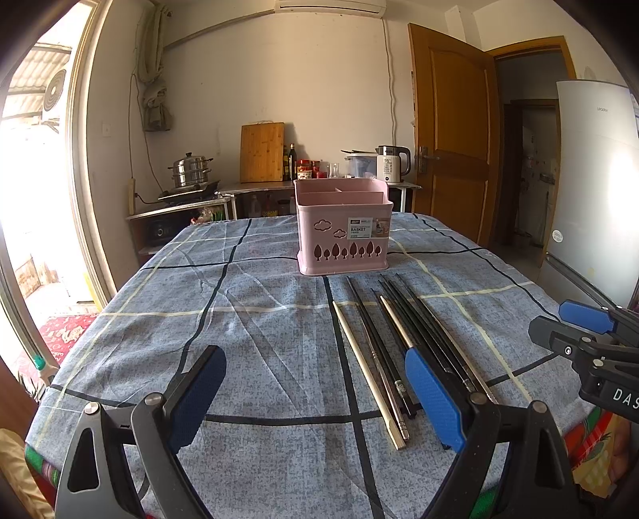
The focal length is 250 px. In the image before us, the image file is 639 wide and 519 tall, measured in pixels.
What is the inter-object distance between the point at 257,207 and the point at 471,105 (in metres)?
1.739

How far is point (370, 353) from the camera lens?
234 mm

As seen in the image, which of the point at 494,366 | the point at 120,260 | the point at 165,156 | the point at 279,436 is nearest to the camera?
the point at 279,436

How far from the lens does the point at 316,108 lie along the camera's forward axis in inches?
57.23

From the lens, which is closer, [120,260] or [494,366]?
[494,366]

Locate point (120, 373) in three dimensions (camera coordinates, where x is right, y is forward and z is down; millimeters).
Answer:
(-213, 188, 102)

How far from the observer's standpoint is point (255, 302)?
318 mm

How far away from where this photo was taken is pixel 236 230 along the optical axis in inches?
24.04

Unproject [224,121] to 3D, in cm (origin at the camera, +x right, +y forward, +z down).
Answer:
(-67.0, 143.0, -114.9)

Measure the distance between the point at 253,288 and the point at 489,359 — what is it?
318mm

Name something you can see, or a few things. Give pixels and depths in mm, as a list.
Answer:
- blue checked tablecloth (260, 339): 254 mm

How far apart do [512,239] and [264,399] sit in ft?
12.082

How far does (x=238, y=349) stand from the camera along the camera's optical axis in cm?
23.9

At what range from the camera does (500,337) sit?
227mm

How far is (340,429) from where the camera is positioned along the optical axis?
16.1 centimetres

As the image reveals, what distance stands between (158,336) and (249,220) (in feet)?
1.595

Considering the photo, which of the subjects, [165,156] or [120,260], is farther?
[165,156]

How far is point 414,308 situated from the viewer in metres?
0.294
